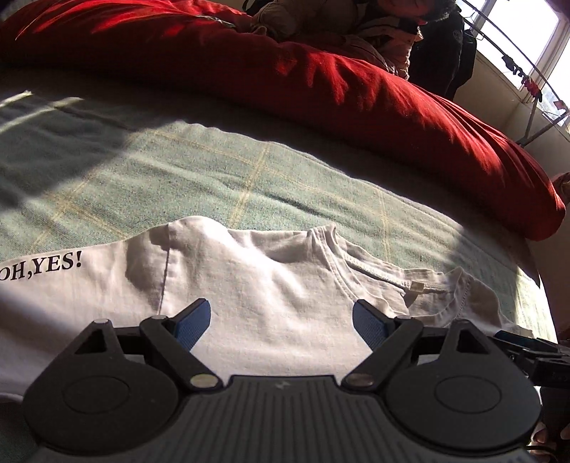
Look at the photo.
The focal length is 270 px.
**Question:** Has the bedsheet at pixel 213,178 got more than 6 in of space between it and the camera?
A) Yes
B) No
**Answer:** A)

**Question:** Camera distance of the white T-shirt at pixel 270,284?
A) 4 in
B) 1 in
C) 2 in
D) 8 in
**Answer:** D)

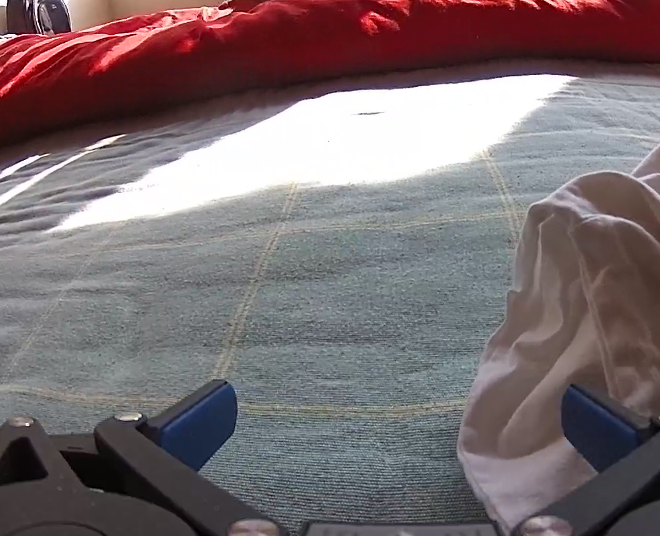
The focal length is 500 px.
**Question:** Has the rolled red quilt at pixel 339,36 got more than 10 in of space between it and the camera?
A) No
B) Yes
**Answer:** B)

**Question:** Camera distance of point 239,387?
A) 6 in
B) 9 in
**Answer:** B)

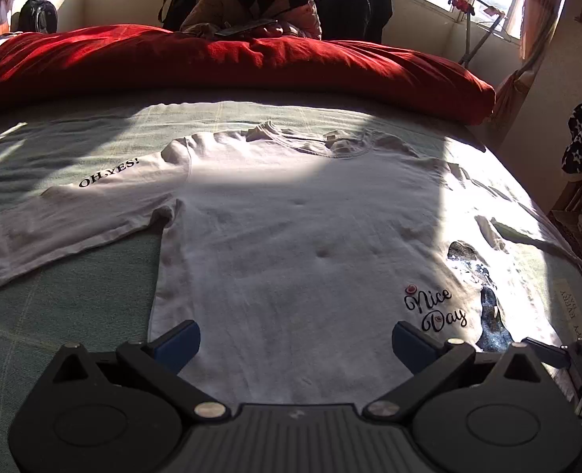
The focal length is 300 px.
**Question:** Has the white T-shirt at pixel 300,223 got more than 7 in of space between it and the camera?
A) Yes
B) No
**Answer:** A)

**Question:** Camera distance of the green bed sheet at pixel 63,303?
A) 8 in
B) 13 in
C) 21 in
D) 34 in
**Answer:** A)

